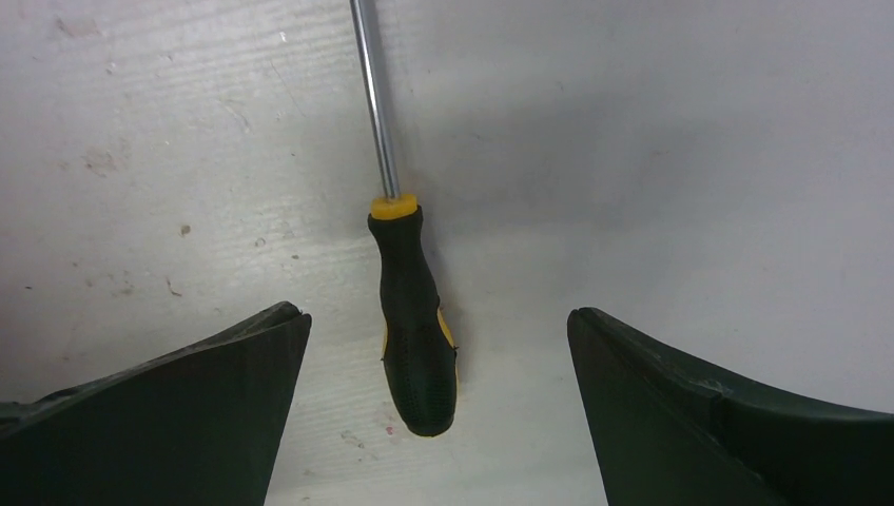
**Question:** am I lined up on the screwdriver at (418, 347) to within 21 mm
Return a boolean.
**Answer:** false

